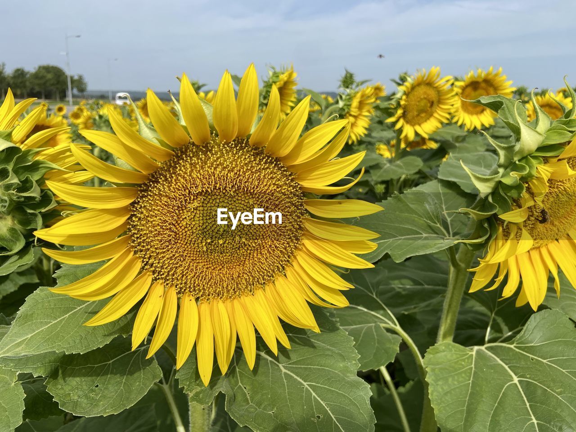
Set the gripper width for the sunflower center at pixel (x=197, y=228): how wide is it? I need it in m.
Answer:
0.140m
The yellow petal at pixel (x=94, y=195), length end to end? I need it in m.
Answer:
0.063m
Width across the sunflower at pixel (x=205, y=249), please. I need it in m.
Answer:
0.261m
